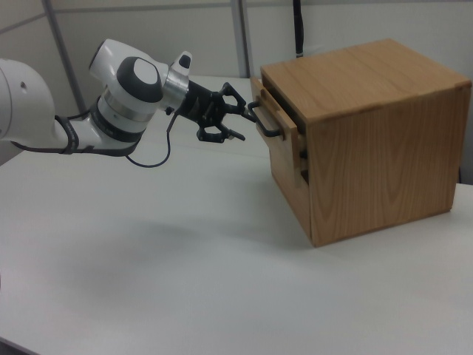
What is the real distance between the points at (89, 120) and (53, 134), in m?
0.134
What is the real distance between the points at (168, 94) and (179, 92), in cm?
2.3
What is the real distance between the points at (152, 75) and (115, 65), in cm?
6.7
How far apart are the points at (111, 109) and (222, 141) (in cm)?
28.3
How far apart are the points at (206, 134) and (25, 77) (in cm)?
43.7
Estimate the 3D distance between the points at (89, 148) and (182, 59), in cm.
26.8
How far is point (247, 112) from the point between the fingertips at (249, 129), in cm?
4.3
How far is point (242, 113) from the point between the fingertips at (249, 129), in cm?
5.0
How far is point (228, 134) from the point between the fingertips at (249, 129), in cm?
5.3
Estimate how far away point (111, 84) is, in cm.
77.6
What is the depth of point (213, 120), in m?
0.953
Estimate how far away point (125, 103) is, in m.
0.770
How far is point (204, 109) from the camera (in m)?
0.917
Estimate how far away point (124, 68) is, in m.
0.781
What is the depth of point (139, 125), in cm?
81.0
